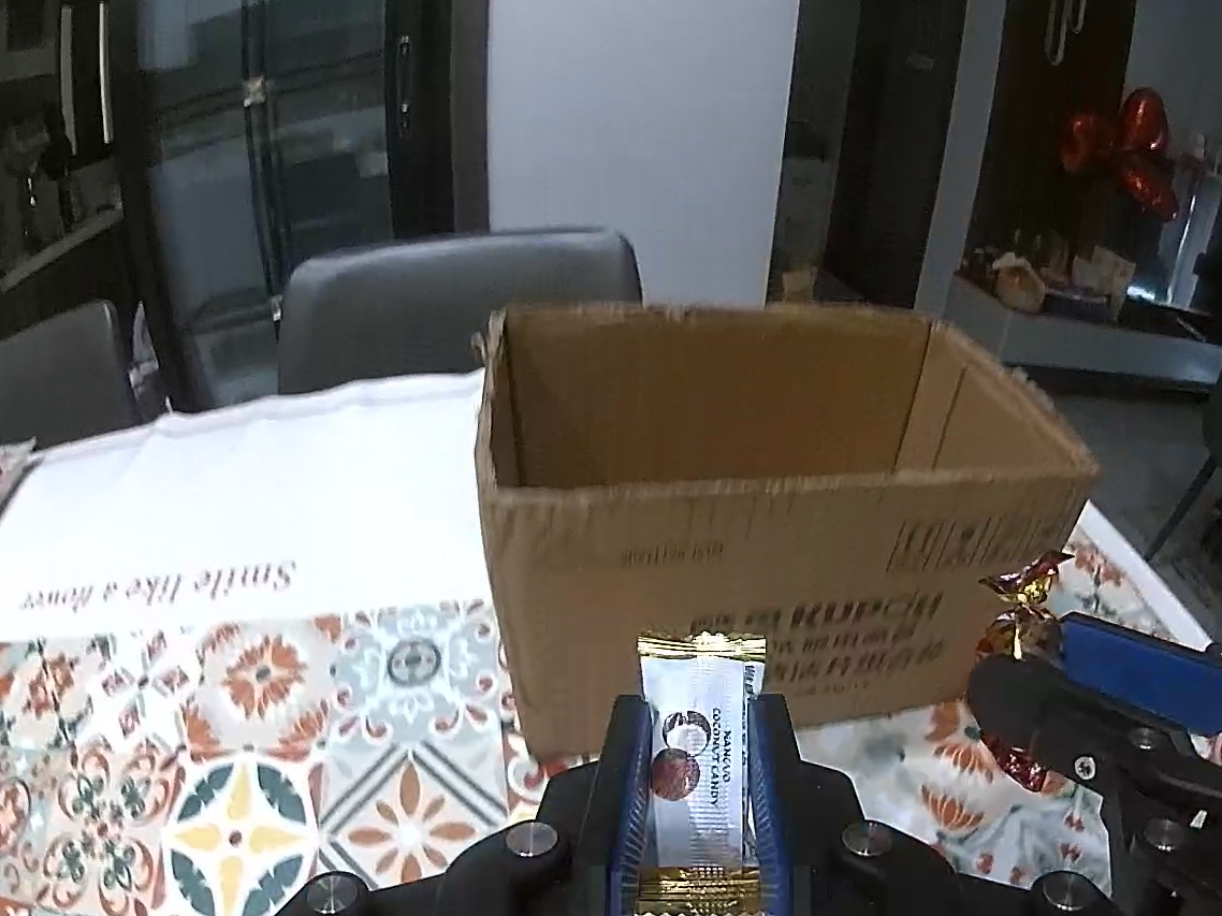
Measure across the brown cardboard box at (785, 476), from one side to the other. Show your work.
Actual span ≈ 20.1 cm
Edge pixels: (764, 309), (817, 723)
Apparent span = √((817 - 764)² + (723 - 309)²) = 417 px
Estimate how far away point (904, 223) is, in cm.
259.4
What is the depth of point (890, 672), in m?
0.284
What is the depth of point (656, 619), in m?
0.227
